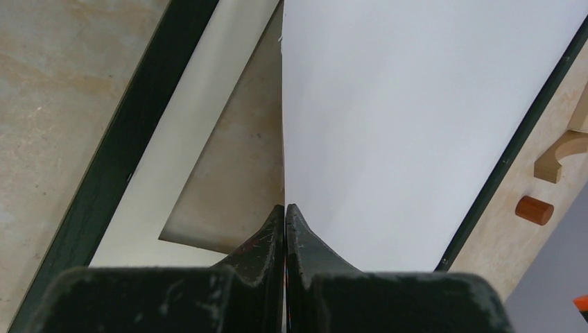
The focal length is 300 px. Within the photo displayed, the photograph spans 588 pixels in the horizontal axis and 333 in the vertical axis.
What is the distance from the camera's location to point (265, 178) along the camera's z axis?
187 millimetres

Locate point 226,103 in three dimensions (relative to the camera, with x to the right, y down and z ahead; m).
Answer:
(-0.036, -0.035, 0.160)

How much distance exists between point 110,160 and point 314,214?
0.128 m

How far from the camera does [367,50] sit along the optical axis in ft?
0.622

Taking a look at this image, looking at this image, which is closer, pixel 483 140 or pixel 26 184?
pixel 26 184

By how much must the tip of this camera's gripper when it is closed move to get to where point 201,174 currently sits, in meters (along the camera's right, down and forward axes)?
(-0.048, -0.017, 0.017)

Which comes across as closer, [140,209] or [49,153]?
[49,153]

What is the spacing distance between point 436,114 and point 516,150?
14.4cm

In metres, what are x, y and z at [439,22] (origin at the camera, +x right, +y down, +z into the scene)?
(0.105, -0.105, 0.213)

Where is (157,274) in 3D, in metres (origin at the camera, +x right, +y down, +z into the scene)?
(-0.015, 0.012, 0.033)

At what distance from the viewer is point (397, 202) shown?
0.843ft

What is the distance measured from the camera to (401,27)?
19.7 cm

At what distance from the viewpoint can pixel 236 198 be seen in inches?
7.16

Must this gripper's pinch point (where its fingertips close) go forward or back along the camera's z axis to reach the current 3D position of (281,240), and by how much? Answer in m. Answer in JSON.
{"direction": "back", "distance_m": 0.051}

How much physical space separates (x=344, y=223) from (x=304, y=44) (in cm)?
13.1

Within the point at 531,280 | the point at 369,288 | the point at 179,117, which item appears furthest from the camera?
the point at 531,280

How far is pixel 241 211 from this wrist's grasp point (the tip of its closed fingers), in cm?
4.8

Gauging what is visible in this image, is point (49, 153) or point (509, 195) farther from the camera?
point (509, 195)

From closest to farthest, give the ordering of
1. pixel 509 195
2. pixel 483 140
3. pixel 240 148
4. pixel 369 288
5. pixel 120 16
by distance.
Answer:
pixel 369 288 → pixel 120 16 → pixel 240 148 → pixel 483 140 → pixel 509 195

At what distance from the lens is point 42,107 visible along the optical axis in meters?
0.123

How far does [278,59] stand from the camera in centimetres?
16.5

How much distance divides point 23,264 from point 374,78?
218 mm

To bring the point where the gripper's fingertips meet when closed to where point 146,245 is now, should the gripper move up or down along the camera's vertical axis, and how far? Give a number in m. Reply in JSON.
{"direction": "down", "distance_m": 0.022}

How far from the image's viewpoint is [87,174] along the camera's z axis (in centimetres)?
13.6

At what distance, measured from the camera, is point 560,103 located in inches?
13.88

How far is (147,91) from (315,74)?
0.093 m

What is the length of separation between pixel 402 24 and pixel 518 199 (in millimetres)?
319
